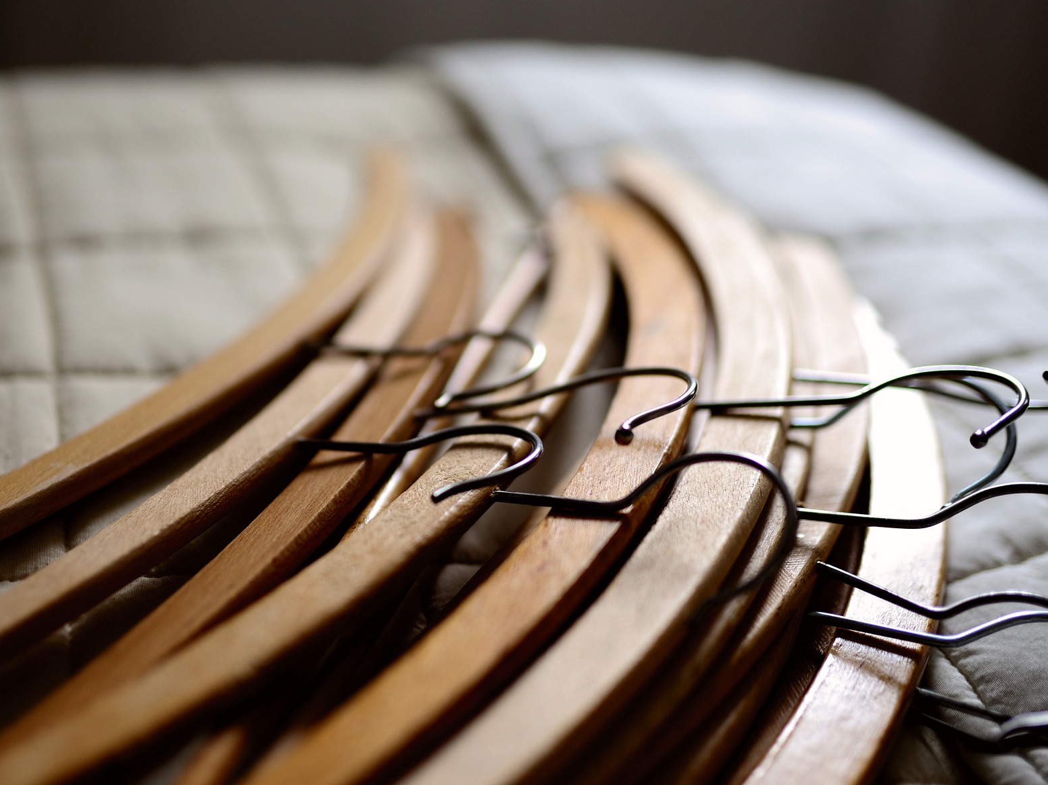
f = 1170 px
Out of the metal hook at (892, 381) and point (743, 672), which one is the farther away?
the metal hook at (892, 381)
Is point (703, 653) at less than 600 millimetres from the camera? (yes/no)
yes
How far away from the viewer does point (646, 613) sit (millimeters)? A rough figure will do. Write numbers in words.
two hundred eighty-seven millimetres
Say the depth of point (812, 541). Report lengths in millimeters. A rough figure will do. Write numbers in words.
three hundred twenty-nine millimetres
